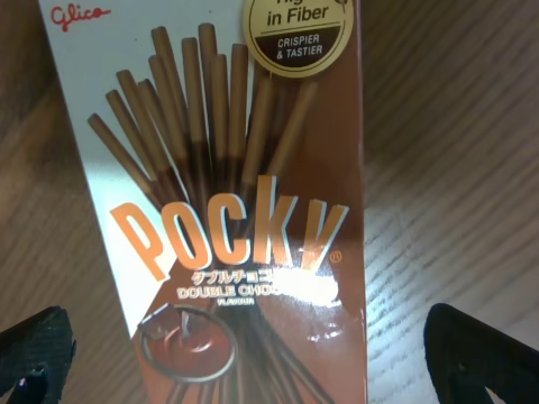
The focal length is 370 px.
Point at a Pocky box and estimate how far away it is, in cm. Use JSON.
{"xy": [212, 83], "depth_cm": 8.8}
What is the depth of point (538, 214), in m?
0.118
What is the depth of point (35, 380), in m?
0.084
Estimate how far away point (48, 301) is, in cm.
14.5
